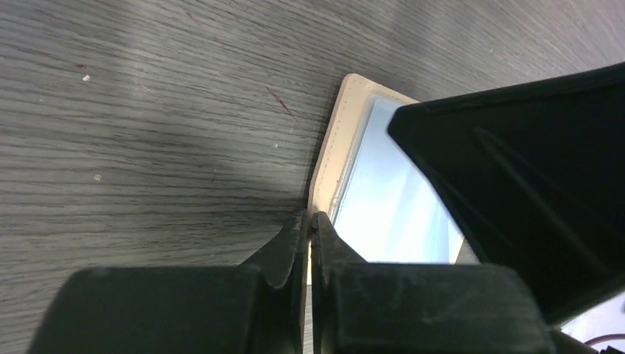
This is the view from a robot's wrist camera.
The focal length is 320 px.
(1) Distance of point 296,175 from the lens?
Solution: 5.6 in
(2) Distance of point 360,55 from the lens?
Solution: 5.8 in
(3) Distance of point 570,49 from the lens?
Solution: 10.9 in
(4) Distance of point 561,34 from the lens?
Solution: 10.2 in
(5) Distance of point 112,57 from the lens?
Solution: 3.7 in
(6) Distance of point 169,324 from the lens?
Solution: 1.2 in
